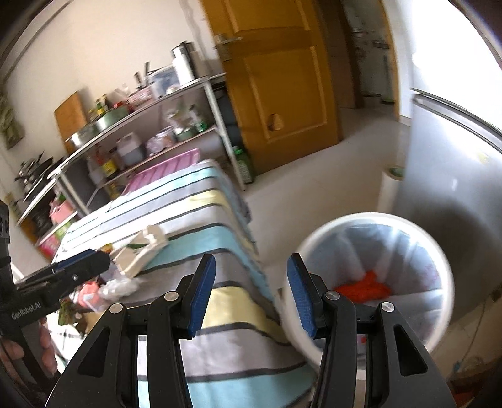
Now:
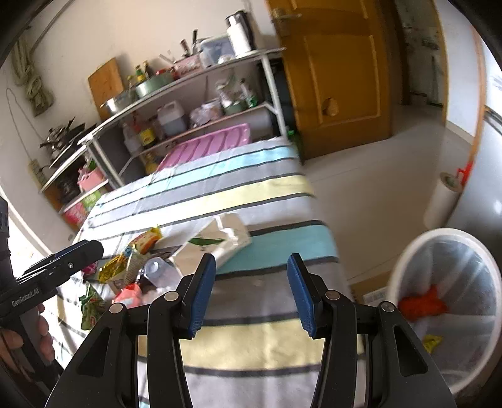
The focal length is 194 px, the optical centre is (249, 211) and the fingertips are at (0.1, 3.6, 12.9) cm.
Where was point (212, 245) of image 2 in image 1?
[140, 248]
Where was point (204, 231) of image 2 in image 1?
[135, 239]
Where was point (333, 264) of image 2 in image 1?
[226, 254]
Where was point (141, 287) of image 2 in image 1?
[98, 285]
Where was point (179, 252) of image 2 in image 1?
[119, 255]
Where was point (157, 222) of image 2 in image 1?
[112, 240]
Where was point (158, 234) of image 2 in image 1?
[111, 248]
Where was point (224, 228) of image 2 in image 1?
[147, 234]
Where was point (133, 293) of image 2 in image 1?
[92, 289]
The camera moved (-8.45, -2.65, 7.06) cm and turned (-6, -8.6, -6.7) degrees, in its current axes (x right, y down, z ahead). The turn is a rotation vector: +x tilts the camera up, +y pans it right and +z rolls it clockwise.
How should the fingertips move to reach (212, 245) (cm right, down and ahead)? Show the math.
Same point in image 1: (140, 248)
Lens distortion: too large to triangulate
Estimated depth ≈ 20.2 cm
Right of the camera ≈ -3.9 cm
Down from the camera ≈ 3.7 cm
From the fingertips = (right, down, depth) - fingertips = (-3.9, 3.7, 20.2) - (0.1, 3.6, 12.9) = (-4.0, 0.1, 7.3) cm
Between the fingers? no
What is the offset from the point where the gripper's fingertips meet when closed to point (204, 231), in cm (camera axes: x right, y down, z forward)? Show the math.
Same point in image 1: (135, 239)
Lens distortion: too large to triangulate
Estimated depth ≈ 20.9 cm
Right of the camera ≈ -5.0 cm
Down from the camera ≈ 2.2 cm
From the fingertips = (right, down, depth) - fingertips = (-5.0, 2.2, 20.9) - (0.1, 3.6, 12.9) = (-5.1, -1.4, 8.0) cm
Between the fingers? no
